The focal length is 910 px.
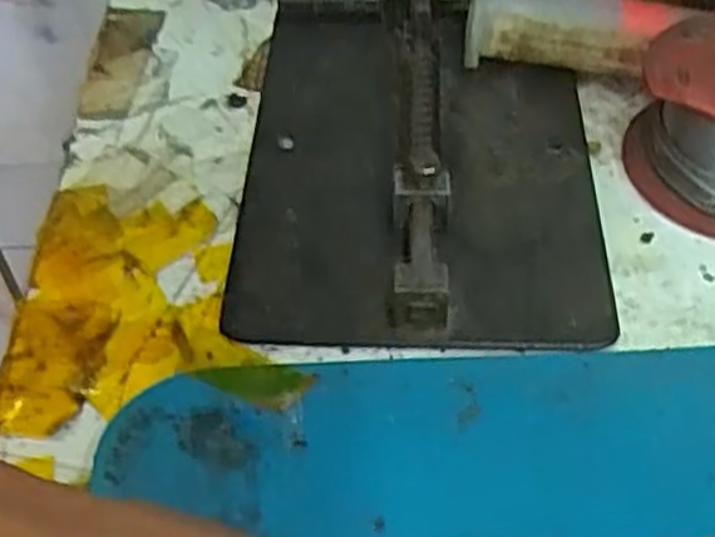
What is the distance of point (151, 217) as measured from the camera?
20.3cm

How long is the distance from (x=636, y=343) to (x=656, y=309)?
0.033 feet

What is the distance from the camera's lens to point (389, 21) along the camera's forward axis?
24.0 centimetres

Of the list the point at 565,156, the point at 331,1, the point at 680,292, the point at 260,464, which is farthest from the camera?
the point at 331,1

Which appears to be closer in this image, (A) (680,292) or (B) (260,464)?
(B) (260,464)

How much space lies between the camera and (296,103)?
23.4cm

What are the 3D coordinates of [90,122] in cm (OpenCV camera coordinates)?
(-6.4, -3.5, 22.5)

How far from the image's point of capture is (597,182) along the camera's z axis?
0.207m

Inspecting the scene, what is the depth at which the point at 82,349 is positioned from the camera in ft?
0.588

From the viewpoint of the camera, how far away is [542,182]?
202 mm

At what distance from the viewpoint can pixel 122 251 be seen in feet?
0.639

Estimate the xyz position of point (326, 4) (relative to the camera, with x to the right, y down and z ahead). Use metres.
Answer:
(-0.008, -0.069, 0.242)

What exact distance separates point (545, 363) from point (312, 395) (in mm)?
45

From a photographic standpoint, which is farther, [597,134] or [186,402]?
[597,134]

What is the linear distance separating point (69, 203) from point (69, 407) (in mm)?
55

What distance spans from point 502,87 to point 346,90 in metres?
0.040

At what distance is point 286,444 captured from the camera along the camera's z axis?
0.162m

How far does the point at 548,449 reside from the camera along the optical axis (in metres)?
0.164

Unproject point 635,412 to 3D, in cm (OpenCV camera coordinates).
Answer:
(5.2, 2.7, 16.7)

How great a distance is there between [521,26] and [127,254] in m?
0.104

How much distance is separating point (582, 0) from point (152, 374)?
5.15 inches

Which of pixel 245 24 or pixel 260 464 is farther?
pixel 245 24

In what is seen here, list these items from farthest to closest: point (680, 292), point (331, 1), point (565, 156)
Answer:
1. point (331, 1)
2. point (565, 156)
3. point (680, 292)
